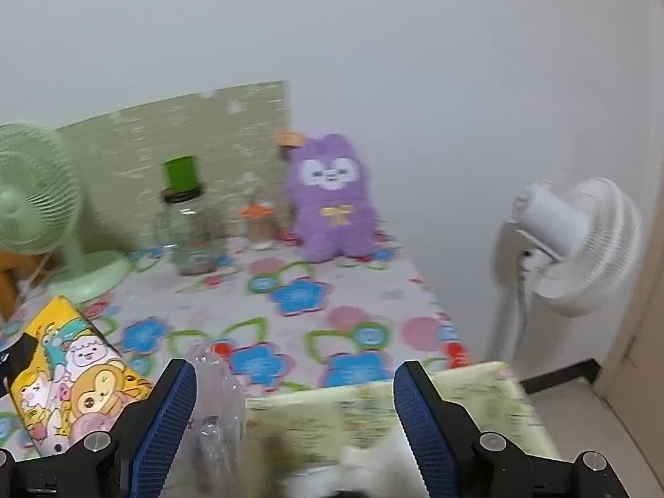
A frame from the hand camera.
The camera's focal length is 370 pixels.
> Should I tell a person facing the camera to turn to their right from the green desk fan @ [23, 188] to find the white floor fan @ [586, 232]?
no
> If the green desk fan @ [23, 188] is going to bump into the purple plush by moving sideways, it has to move which way in the picture, right or left?
right
> If this shot were printed on clear film and looked at from the back, would the purple plush appear on the left or right of the white floor fan @ [586, 232]?
right
